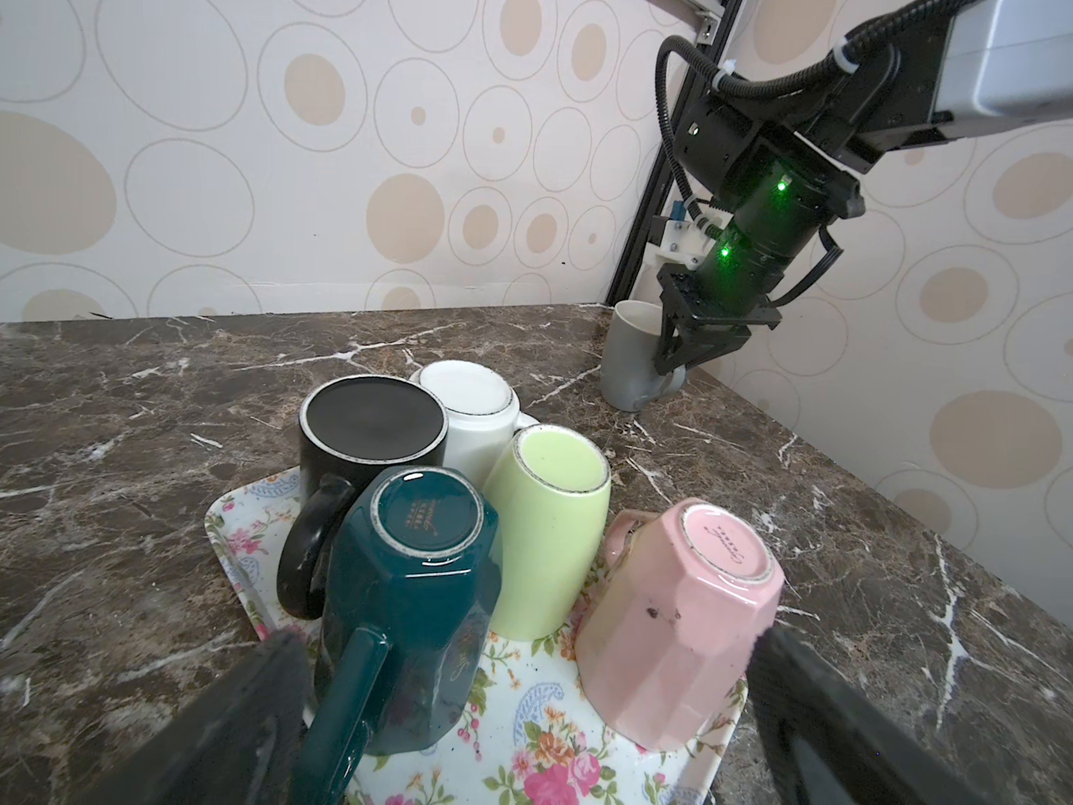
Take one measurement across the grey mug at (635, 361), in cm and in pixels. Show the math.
True size ≈ 10.7 cm
Edges: (614, 308), (652, 401)
Size in pixels = sqrt((652 - 614)^2 + (401 - 308)^2) = 100 px
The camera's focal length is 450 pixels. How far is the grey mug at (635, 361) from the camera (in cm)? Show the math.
Distance = focal length * true size / size in pixels = 450 * 10.7 / 100 = 48.1 cm
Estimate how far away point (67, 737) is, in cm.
19.4
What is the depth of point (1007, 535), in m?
0.51
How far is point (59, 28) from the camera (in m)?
0.35
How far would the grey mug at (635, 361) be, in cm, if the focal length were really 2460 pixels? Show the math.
Distance = focal length * true size / size in pixels = 2460 * 10.7 / 100 = 263.2 cm
